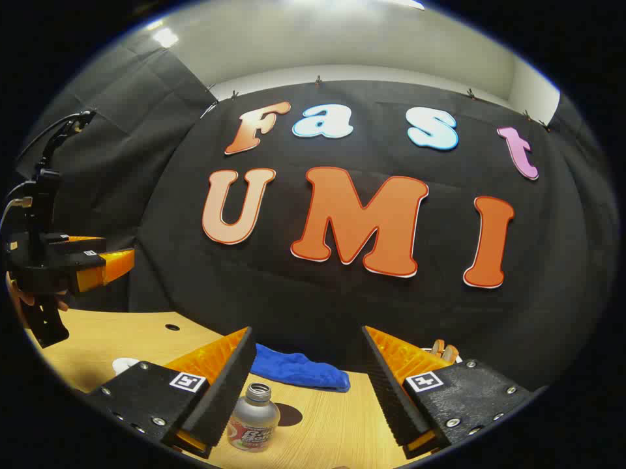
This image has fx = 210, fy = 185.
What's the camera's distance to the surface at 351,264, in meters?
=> 0.487 meters
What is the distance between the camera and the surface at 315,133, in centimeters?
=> 63.1 centimeters
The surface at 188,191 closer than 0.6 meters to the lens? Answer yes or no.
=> no
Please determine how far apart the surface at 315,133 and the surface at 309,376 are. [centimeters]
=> 80.2 centimeters
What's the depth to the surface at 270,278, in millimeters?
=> 543 millimeters
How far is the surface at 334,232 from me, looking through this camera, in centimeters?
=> 50.8 centimeters
